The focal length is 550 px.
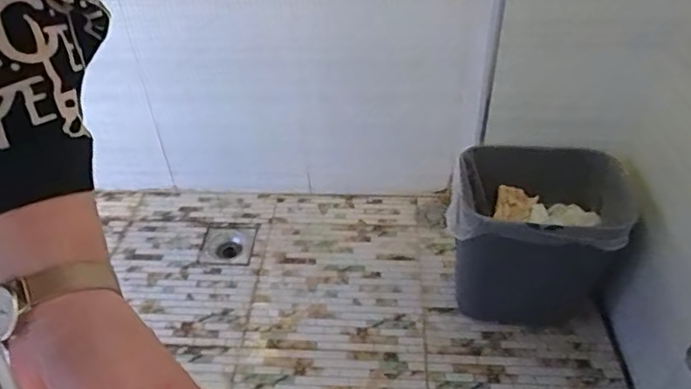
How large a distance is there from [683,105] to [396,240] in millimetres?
534

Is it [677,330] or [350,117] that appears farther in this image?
[350,117]

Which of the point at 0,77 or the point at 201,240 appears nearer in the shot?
the point at 0,77

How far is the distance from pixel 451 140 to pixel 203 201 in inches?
21.33

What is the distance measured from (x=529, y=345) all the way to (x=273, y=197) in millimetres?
594

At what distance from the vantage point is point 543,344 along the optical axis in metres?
0.875

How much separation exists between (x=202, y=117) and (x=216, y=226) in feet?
0.735

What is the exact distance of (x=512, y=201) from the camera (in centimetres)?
86.7

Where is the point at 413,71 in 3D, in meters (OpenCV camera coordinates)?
(0.116, -0.211, 0.947)

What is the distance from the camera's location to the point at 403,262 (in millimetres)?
1003

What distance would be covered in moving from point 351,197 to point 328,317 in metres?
0.306

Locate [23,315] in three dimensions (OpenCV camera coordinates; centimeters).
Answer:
(-14.9, 5.6, 25.4)

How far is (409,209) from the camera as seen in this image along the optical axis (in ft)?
3.675

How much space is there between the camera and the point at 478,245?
2.630ft

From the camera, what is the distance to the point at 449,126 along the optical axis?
3.342 feet

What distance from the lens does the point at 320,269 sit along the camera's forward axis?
1.017 metres

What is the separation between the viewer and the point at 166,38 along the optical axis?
967 mm

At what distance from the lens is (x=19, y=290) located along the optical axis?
0.255 meters

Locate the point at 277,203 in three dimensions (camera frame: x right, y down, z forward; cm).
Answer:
(-14.4, 1.9, 117.2)

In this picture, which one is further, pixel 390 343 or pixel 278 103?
pixel 278 103

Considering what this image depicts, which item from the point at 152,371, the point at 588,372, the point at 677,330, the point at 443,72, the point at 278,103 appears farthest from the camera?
the point at 278,103

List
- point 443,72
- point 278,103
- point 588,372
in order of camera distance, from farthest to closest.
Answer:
point 278,103, point 443,72, point 588,372
